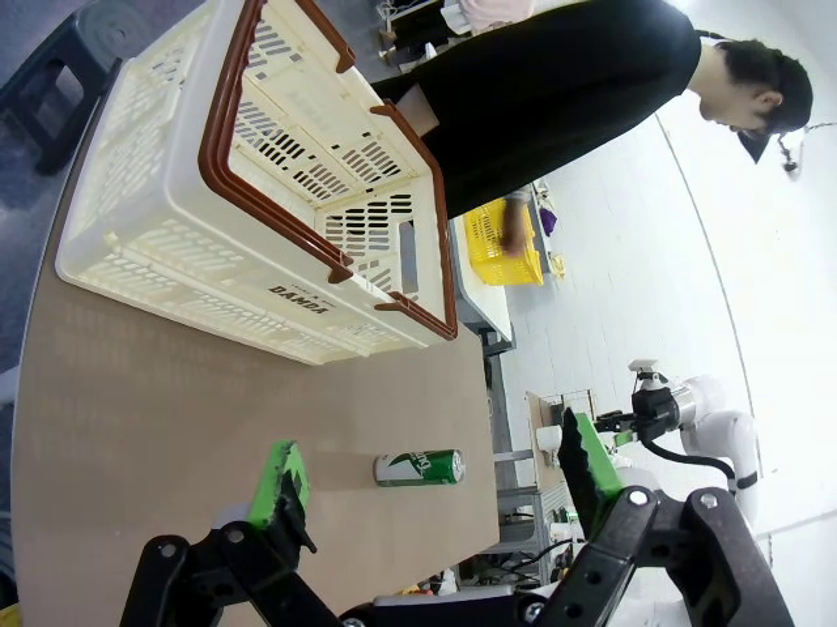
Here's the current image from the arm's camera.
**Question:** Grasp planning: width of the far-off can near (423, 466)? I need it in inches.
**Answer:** 2.0

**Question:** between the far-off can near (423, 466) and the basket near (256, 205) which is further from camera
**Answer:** far-off can

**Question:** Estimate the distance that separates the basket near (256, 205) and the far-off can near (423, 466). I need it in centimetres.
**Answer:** 51.6

